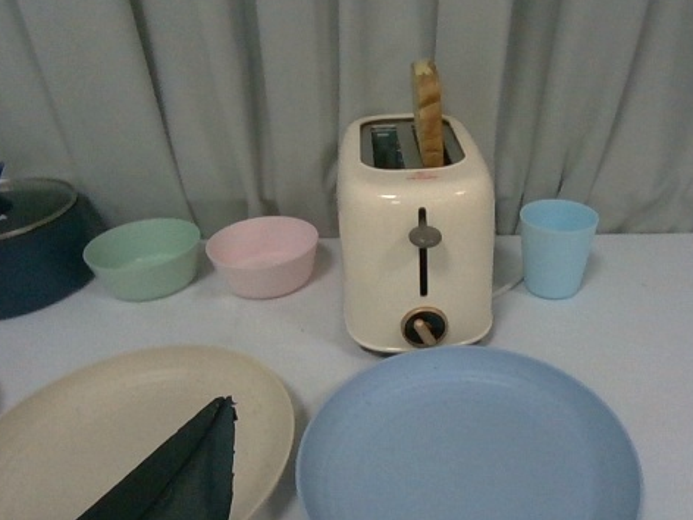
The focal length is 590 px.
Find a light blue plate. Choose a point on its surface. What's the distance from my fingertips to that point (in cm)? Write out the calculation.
Where the fingertips would meet: pixel (447, 401), depth ≈ 10.0 cm
Light blue plate: pixel (467, 476), depth ≈ 40.1 cm
Forward = object depth - fingertip depth = 40.1 - 10.0 = 30.1 cm
Right of the fingertips ≈ 3.8 cm
Down from the fingertips ≈ 12.0 cm
Straight-line distance = √(forward² + right² + down²) = √(30.1² + 3.8² + 12.0²) = 32.6 cm
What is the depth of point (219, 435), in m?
0.093
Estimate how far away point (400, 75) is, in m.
0.598
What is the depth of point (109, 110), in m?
0.618
